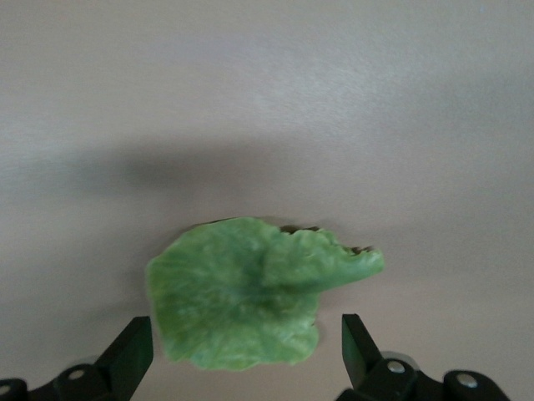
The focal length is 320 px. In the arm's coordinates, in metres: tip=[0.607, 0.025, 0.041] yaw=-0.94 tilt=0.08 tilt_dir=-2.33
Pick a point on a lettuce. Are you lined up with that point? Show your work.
Lettuce: pixel (234, 288)
Going straight down, the gripper lands at: (250, 282)
Error right in the image ~ -0.011 m
Error up in the image ~ -0.005 m
Image right, in the arm's axes = (cos(yaw), sin(yaw)) = (cos(-0.94), sin(-0.94)) = (0.590, -0.808)
Image up, in the arm's axes = (-sin(yaw), cos(yaw)) = (0.808, 0.590)
Move = error right * image right + error up * image up = -0.011 * (0.590, -0.808) + (-0.005) * (0.808, 0.590) = (-0.011, 0.006) m
Target = tip + move = (0.607, 0.025) + (-0.011, 0.006) = (0.596, 0.031) m
Length of the move = sqrt((-0.011)**2 + 0.006**2) = 0.013 m
Lined up (within 0.02 m)? 0.013 < 0.02, so yes
